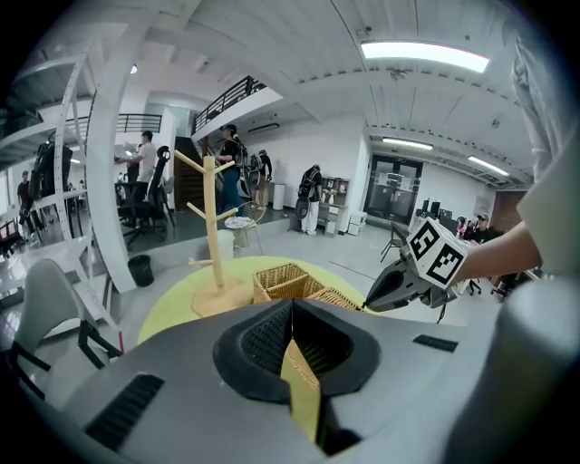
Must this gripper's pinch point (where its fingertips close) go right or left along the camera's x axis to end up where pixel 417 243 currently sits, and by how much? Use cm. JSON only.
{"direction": "right", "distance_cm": 20.5}

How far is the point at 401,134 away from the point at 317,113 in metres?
2.125

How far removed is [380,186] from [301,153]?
3251 millimetres

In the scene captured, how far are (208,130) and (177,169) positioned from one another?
1.970 metres

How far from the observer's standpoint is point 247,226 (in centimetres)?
167.0

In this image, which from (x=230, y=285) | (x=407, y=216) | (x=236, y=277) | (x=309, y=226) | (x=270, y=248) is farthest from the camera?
(x=407, y=216)

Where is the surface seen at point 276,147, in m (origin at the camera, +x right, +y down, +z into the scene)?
(-0.397, -2.459, 3.632)

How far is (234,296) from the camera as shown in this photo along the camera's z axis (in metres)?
0.329

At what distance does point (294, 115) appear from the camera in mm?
2909

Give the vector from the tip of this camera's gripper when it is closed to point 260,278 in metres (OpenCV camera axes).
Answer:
(-0.082, 0.066, 0.217)

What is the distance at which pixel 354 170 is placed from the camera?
8.952 ft

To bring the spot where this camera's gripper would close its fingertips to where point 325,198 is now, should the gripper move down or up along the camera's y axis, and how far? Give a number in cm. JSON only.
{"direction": "up", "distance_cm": 80.7}

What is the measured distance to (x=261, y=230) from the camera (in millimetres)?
2434

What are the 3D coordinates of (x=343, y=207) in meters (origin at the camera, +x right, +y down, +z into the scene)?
(1.185, -0.523, 2.951)

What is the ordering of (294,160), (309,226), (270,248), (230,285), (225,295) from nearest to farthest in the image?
(225,295) < (230,285) < (270,248) < (309,226) < (294,160)

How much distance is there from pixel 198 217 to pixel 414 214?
20.595 feet

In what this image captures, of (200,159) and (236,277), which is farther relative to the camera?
(200,159)

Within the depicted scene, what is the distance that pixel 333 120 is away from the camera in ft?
8.611

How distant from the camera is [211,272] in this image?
0.425 meters

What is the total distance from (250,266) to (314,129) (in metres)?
3.710

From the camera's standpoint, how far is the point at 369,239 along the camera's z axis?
307.4 cm

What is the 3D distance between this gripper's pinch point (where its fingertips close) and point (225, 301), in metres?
0.293

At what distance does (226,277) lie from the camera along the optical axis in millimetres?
402

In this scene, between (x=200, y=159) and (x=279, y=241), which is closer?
(x=279, y=241)

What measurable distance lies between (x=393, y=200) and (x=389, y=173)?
1004 millimetres

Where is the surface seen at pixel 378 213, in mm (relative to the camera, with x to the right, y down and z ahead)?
(3334, -672, 4659)

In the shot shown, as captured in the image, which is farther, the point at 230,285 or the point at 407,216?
the point at 407,216
